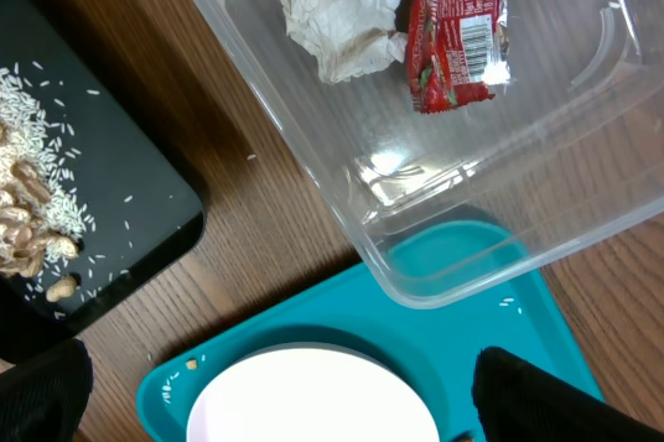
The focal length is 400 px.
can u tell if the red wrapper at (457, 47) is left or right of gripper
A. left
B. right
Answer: B
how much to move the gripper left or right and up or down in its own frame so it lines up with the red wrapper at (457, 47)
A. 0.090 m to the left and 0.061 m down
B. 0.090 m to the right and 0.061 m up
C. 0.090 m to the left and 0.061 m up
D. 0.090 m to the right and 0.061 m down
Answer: B
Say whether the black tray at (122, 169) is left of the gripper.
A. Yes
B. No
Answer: A
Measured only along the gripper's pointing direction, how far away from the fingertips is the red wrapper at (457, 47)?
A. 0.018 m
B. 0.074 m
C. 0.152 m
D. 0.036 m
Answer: C
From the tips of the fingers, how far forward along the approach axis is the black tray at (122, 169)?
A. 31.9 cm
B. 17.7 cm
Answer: B
